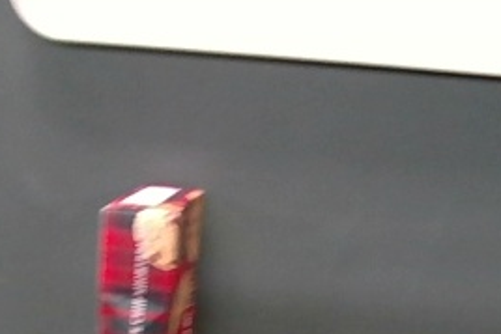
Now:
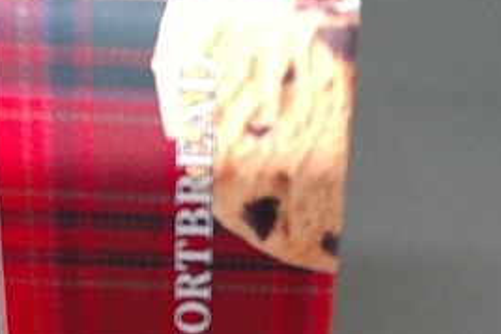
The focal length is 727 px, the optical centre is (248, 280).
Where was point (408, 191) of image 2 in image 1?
[270, 215]
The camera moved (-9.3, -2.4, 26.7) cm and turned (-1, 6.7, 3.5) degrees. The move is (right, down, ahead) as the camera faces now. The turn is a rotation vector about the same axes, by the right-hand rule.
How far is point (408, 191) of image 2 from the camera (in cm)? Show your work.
Same point in image 1: (270, 215)
Lens distortion: small
With the camera's turn undone = (270, 215) rotated by (1, -6.7, -3.5) degrees = (180, 203)
Parallax in x = 180 − 408 = -228 px
Pixels from centre = 180 − 248 = -68 px
Depth = (focal length × move right − pixels from centre × move ahead) / parallax = (727 × (-9.3) − (-68) × 26.7) / (-228) = (-6761.1 − (-1815.6)) / (-228) = -4945.5 / (-228) = 21.7 cm
